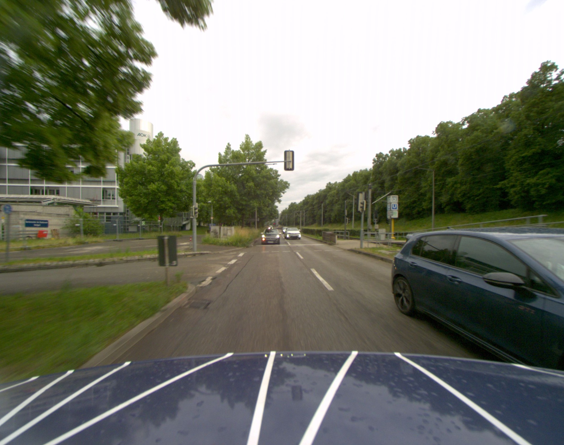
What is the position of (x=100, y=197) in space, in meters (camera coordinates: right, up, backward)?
(-32.79, 4.48, -42.70)

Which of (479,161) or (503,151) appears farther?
(503,151)

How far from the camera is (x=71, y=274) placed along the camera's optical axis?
8.99 metres

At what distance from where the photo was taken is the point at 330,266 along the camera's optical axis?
10145 mm

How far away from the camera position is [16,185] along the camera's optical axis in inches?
1618

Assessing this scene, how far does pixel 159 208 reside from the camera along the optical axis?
32.8m

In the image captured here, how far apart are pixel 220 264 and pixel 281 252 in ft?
16.5

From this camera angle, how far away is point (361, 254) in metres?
13.0

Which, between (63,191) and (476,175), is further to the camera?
(476,175)

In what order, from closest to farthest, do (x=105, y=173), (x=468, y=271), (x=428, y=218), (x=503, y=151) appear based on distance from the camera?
(x=468, y=271) < (x=105, y=173) < (x=503, y=151) < (x=428, y=218)

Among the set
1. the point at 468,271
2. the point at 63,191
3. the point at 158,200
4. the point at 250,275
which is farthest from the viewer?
the point at 158,200

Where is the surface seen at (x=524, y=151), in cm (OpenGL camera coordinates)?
(2863, 834, -3006)

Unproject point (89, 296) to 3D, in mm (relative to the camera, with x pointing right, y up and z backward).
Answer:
(-4304, -1647, -5193)

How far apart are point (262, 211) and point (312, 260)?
2856 cm

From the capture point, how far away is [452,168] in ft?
145

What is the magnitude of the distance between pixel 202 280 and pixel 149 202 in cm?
2954

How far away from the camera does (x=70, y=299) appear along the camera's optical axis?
4631mm

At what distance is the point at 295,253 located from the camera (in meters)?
15.0

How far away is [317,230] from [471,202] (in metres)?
23.3

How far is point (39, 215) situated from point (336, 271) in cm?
3175

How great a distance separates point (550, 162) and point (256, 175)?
33085 mm

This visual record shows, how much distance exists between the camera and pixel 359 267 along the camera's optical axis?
9.61 meters

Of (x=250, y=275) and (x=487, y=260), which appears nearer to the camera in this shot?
(x=487, y=260)
